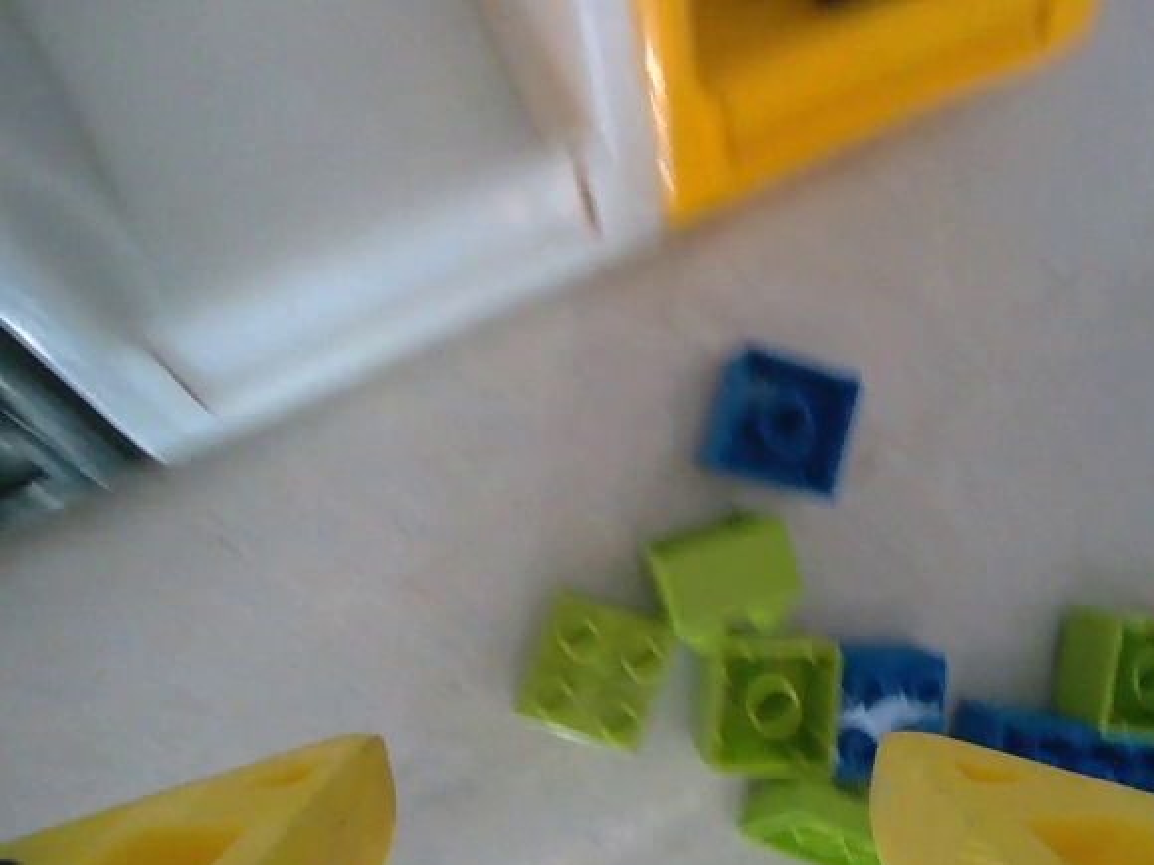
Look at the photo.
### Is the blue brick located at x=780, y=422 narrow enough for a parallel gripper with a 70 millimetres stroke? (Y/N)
Y

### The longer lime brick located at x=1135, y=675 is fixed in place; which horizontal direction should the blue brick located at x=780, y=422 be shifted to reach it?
right

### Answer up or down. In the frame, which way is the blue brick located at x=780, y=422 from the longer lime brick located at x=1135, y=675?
up

